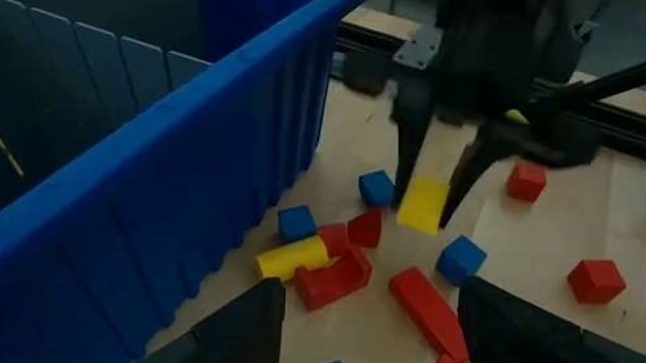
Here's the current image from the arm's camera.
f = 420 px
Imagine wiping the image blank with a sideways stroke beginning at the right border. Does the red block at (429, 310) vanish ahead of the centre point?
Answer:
yes
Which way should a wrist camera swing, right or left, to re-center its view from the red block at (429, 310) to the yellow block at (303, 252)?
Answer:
left
